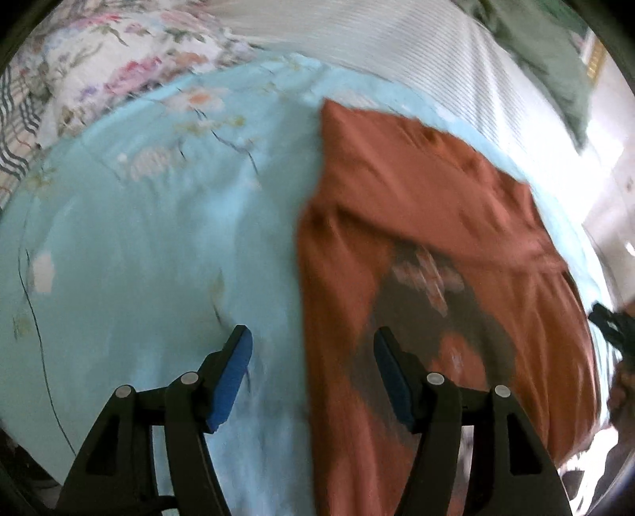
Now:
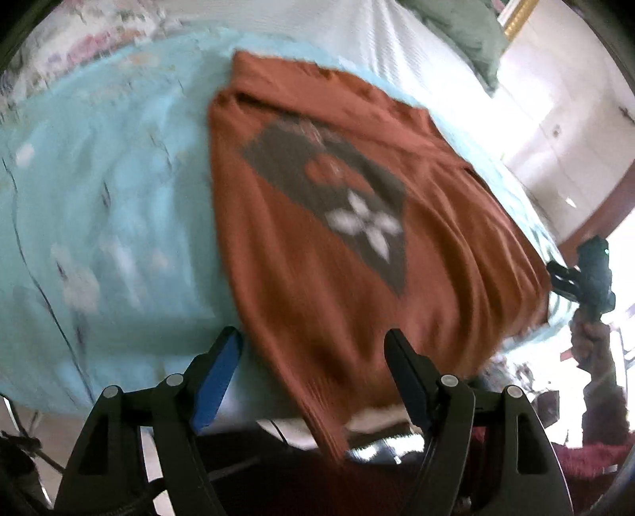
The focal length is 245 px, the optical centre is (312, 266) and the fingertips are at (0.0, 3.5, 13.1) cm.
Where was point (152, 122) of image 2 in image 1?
[215, 264]
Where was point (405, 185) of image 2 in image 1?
[514, 348]
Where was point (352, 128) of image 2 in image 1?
[474, 255]
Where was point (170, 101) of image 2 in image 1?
[240, 203]
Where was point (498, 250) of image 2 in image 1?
[573, 401]
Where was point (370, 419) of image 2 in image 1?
out of view
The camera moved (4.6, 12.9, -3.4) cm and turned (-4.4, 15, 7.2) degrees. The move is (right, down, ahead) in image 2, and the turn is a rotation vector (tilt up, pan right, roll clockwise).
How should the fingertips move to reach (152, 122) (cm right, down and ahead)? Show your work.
Same point in image 1: (215, 264)
Lens distortion: too large to triangulate
Estimated depth ≈ 15.1 cm
Right of the camera ≈ -13.8 cm
Down from the camera ≈ -12.4 cm
Offset = (right, down, depth) - fingertips = (-13.8, -12.4, 15.1) - (0.0, 3.5, 13.1) = (-13.8, -15.9, 2.0) cm
Between the fingers? no
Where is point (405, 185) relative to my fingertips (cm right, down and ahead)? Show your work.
Same point in image 1: (514, 348)
Lens distortion: too large to triangulate
Estimated depth ≈ 23.2 cm
Right of the camera ≈ 9.7 cm
Down from the camera ≈ -8.4 cm
Offset = (right, down, depth) - fingertips = (9.7, -8.4, 23.2) - (0.0, 3.5, 13.1) = (9.7, -11.9, 10.1) cm
Between the fingers? no
